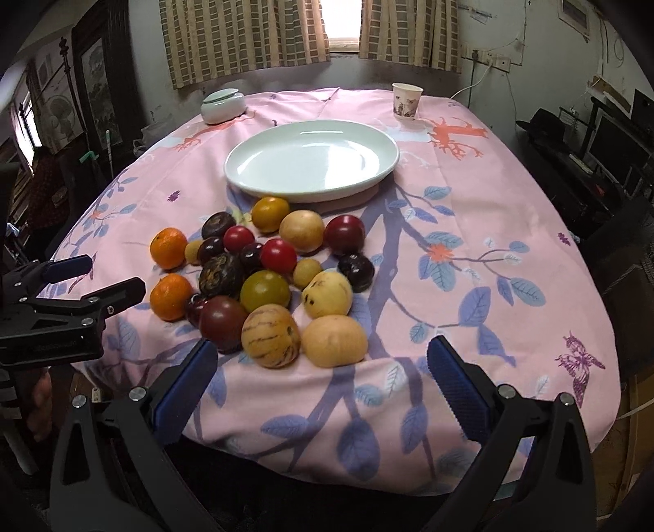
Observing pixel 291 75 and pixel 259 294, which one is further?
pixel 291 75

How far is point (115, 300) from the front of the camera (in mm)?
113

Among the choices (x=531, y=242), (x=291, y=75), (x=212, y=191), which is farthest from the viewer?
(x=291, y=75)

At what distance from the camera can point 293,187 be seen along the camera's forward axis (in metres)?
0.318

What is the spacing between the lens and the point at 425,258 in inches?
9.19

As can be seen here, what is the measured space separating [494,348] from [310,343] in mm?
150

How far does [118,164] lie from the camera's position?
3.992ft

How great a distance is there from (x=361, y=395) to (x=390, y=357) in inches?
1.71

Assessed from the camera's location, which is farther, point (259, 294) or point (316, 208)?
point (316, 208)

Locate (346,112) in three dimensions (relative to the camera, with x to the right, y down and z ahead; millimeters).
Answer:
(56, -384, 536)

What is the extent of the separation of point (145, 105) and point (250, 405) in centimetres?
198.5

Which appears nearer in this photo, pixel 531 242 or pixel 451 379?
pixel 451 379

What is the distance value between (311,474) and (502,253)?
0.272 metres

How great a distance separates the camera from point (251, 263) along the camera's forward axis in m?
0.216

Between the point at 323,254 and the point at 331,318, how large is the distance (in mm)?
94

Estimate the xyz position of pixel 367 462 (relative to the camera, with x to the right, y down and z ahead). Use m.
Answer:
(0.027, 0.122, 0.121)

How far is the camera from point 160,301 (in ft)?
0.601

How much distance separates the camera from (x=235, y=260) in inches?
8.18

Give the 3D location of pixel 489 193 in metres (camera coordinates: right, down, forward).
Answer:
(0.234, -0.104, 0.288)

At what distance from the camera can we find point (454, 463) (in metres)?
0.110

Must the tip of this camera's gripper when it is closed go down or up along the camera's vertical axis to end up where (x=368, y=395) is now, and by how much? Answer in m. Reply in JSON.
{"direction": "down", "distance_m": 0.044}

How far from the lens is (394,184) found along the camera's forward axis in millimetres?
319

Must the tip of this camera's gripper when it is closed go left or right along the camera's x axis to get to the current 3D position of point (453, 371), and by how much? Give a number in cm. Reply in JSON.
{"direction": "right", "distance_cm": 4.8}

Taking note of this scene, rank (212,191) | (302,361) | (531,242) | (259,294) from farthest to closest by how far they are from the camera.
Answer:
(212,191) → (531,242) → (259,294) → (302,361)

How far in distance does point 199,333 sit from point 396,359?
0.503 feet

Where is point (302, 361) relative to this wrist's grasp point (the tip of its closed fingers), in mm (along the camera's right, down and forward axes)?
(-15, 26, 30)

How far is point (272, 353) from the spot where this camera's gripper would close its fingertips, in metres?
0.041
